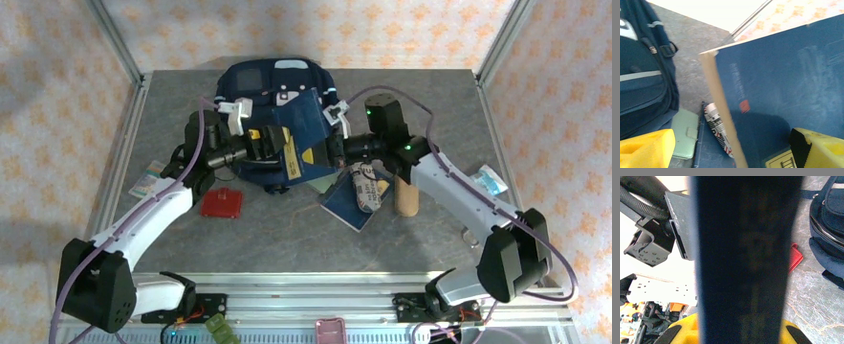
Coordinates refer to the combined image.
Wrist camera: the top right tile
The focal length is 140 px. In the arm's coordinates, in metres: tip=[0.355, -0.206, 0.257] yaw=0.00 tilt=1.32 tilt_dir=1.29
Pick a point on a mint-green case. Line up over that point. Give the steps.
Mint-green case: pixel (686, 133)
Spot straight below the gripper: (732, 135)
Gap right in the picture ≈ 0.081 m, ignoring height (the point only appears left of the landing spot because of the viewpoint)
Gap up in the picture ≈ 0.093 m
Picture right, in the arm's axes = (cos(yaw), sin(yaw)) = (cos(0.00), sin(0.00)) = (1.000, 0.000)
Picture up, in the arm's axes = (-sin(yaw), cos(yaw)) = (0.000, 1.000)
Move = gap right · picture right + gap up · picture up = 0.081 · (1.000, 0.000) + 0.093 · (0.000, 1.000) = (0.081, 0.093) m
Goal = tip + move = (0.355, -0.206) + (0.081, 0.093) = (0.436, -0.113) m
Length of the move = √(0.081² + 0.093²) = 0.123 m
Lined up before the move (within 0.02 m)? 0.123 ≥ 0.02, so no
